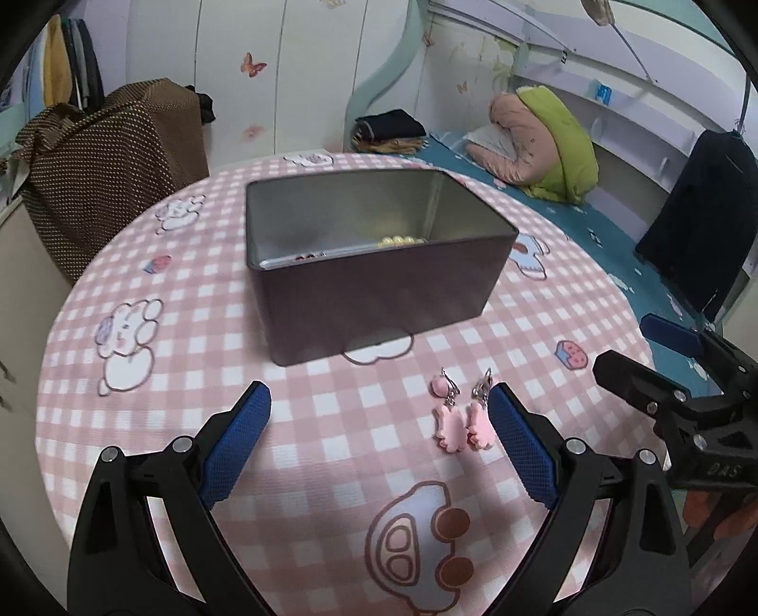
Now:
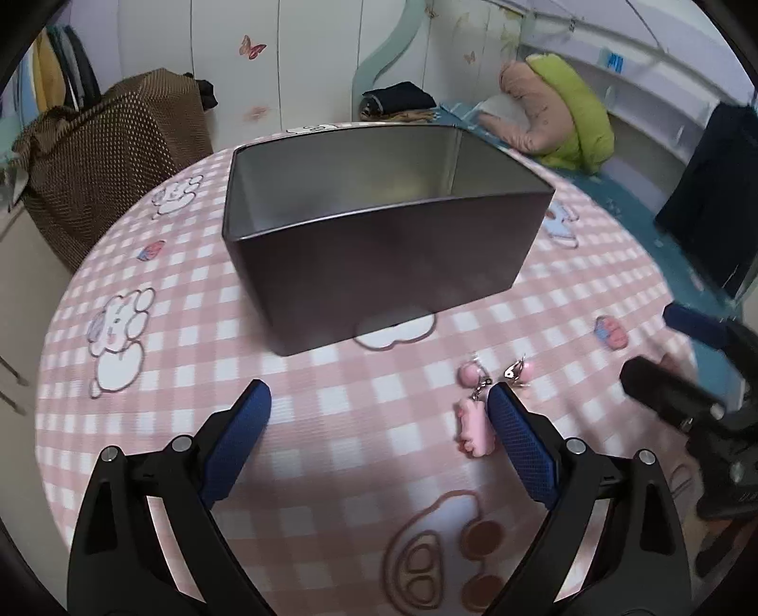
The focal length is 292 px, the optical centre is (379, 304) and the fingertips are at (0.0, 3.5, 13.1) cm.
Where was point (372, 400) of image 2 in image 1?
[358, 405]
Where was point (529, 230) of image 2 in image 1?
[497, 267]
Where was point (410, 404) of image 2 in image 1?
[389, 409]
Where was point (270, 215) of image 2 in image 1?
[274, 245]
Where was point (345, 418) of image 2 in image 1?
[335, 419]
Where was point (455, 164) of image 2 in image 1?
[437, 207]
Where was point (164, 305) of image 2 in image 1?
[173, 316]
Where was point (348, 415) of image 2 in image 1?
[338, 417]
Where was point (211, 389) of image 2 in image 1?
[218, 392]
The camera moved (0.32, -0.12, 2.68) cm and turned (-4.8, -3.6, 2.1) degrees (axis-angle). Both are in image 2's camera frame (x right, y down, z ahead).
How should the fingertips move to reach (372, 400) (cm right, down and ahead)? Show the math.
Match in image 1: (358, 405)
Lens distortion: too large to triangulate
Depth by eye ~ 11.8 cm
Right of the camera ~ -0.3 cm
Down from the camera ~ 4.1 cm
From the fingertips = (right, down, depth) - fingertips = (-0.3, 4.1, 11.8) - (0.0, 3.5, 13.1) = (-0.3, 0.6, -1.3) cm
Between the fingers? yes
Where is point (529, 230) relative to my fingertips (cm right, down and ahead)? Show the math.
Match in image 1: (497, 267)
Lens distortion: too large to triangulate
Depth by eye ~ 12.6 cm
Right of the camera ~ 7.4 cm
Down from the camera ~ -3.6 cm
From the fingertips = (right, down, depth) - fingertips = (7.4, -3.6, 12.6) - (0.0, 3.5, 13.1) = (7.4, -7.1, -0.5) cm
Between the fingers? no
